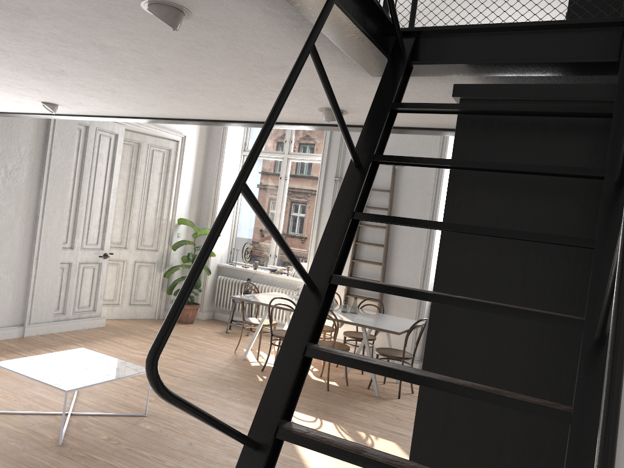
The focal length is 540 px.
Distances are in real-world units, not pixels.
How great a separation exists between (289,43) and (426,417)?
154 cm

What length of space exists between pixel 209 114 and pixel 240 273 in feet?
17.6

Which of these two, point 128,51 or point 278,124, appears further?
point 278,124

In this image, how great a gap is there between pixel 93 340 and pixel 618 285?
6.77m

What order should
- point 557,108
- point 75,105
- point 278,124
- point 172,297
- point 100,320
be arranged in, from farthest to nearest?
point 172,297
point 100,320
point 75,105
point 278,124
point 557,108

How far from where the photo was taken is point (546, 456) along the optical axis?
187 centimetres

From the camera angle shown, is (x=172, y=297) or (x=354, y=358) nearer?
(x=354, y=358)

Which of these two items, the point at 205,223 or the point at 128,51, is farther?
the point at 205,223

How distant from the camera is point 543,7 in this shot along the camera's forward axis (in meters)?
5.81

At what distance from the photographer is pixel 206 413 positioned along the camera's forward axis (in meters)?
1.27

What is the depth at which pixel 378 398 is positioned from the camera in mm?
5928

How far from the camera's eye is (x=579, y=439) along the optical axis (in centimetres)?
126

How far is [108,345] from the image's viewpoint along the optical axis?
21.7 feet

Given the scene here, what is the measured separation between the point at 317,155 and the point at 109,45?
6.32m

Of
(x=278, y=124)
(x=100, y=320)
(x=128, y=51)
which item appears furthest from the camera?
(x=100, y=320)

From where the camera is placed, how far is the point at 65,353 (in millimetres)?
4662

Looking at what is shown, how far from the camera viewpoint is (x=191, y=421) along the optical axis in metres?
4.56

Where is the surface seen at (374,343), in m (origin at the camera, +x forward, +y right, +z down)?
(7.61, 0.88, 1.47)

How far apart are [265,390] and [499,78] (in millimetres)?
1549

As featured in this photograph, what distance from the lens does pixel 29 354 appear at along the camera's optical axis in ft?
19.1

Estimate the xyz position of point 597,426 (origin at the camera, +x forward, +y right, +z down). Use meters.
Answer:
(1.26, 0.67, 0.44)

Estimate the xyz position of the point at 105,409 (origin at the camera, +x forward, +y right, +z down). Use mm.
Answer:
(4563, -1742, 1445)

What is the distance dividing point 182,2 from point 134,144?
6580 millimetres
